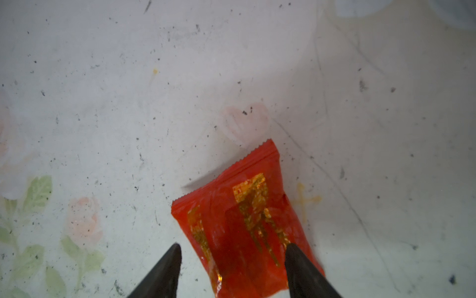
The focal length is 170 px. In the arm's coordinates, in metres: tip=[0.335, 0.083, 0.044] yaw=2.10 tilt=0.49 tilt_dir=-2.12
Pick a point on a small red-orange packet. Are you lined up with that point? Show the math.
Small red-orange packet: at (242, 221)
Where the gripper would land: (233, 247)
Offset right in the image ≈ 0.004 m
Offset up in the image ≈ 0.014 m
Image right, in the arm's axes = (cos(yaw), sin(yaw)) = (cos(2.10), sin(2.10)) = (-0.505, 0.863)
Image up, in the arm's axes = (-sin(yaw), cos(yaw)) = (-0.863, -0.505)
Move = offset right × image right + offset up × image up = 0.004 × (-0.505, 0.863) + 0.014 × (-0.863, -0.505) = (-0.014, -0.004) m
Goal = tip + move = (0.335, 0.083) + (-0.014, -0.004) = (0.321, 0.079) m
Length of the move = √((-0.014)² + (-0.004)²) = 0.015 m
Lined up (within 0.02 m)? 0.015 < 0.02, so yes
